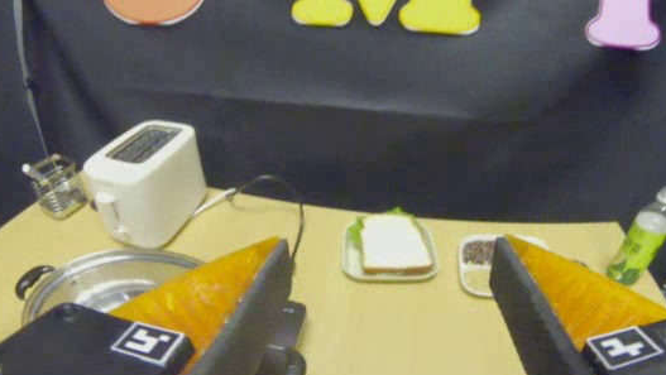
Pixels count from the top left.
[INFO] the pot located at 84,283 depth (from camera): 16.4 inches
[INFO] point 557,61 depth (from camera): 26.0 inches
[INFO] point 339,1 depth (from camera): 26.4 inches
[INFO] point 600,153 depth (from camera): 29.8 inches
[INFO] point 60,206 depth (from camera): 25.4 inches
